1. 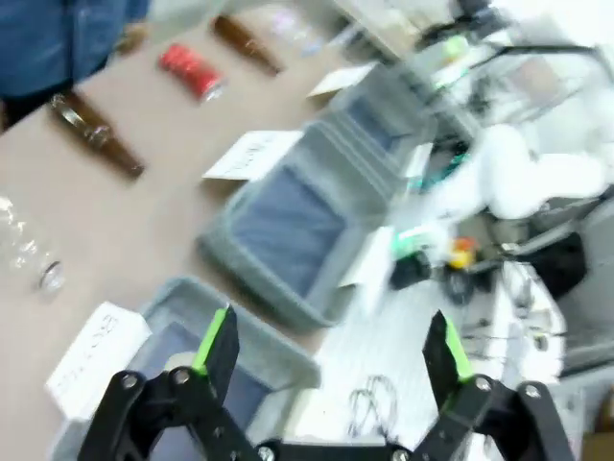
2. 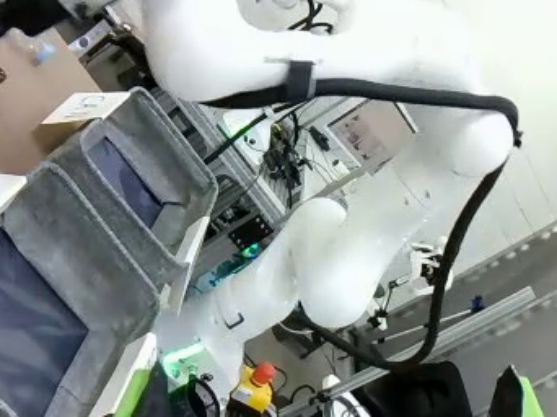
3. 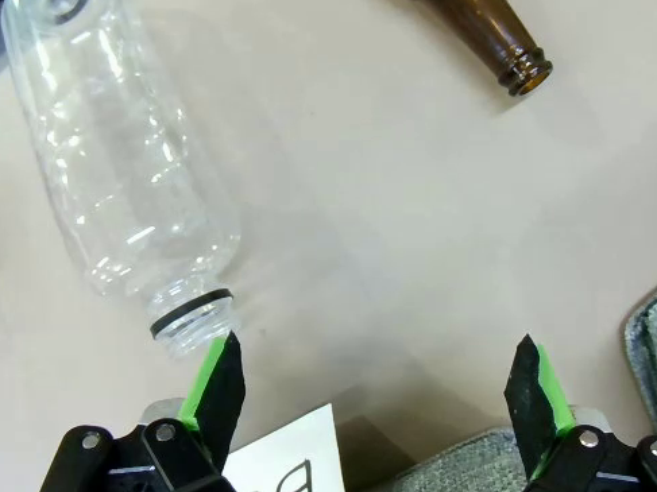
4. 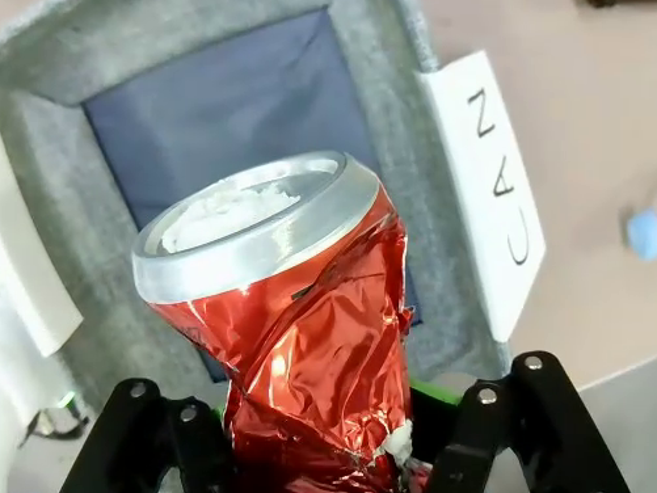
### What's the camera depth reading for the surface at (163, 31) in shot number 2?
51.6 cm

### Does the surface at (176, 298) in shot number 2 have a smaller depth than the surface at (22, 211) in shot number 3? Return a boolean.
false

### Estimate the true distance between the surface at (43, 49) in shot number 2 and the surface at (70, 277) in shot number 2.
41.5 cm

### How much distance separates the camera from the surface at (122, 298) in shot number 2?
68.6 cm

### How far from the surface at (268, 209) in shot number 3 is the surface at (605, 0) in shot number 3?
23.0 cm

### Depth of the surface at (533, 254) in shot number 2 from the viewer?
366.3 cm

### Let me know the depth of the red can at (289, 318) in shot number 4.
9.4 cm

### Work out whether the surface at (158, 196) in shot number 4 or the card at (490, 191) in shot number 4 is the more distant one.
the surface at (158, 196) in shot number 4

